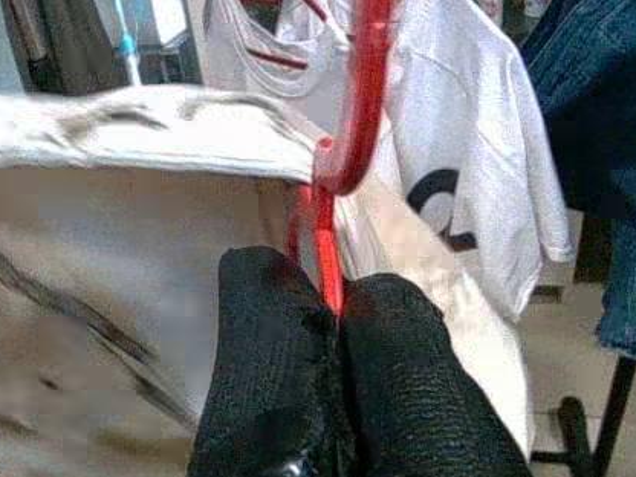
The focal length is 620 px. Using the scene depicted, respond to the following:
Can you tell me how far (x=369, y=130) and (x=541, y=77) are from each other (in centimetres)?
55.2

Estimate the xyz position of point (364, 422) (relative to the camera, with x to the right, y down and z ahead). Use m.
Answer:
(0.005, 0.019, 0.064)

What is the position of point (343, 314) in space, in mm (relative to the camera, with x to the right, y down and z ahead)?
(3, 10, 84)

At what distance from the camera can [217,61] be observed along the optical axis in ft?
2.433

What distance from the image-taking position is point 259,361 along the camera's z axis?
0.218ft

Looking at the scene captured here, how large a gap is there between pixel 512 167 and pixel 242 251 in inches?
18.87

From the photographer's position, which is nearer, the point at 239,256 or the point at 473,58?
the point at 239,256

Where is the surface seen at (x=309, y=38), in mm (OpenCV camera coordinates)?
(-9, -197, 605)

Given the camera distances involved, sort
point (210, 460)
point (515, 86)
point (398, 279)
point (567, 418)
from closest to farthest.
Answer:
point (210, 460) < point (398, 279) < point (515, 86) < point (567, 418)

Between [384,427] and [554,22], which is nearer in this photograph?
[384,427]

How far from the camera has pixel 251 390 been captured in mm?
64

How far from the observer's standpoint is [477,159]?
0.548 m

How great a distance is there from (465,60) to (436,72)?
34 mm

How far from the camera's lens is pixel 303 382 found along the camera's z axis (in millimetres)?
64

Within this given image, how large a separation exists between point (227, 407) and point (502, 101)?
1.649 feet

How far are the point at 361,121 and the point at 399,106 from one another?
0.529 m

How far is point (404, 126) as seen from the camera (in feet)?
1.959

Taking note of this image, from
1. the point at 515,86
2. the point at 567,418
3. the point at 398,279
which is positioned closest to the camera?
the point at 398,279

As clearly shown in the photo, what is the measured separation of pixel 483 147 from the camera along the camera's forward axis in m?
0.539

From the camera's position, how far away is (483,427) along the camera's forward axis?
6.3cm

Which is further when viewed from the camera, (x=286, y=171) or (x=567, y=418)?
(x=567, y=418)

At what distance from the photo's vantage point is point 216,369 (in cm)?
6.9

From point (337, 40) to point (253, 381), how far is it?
51.2 cm
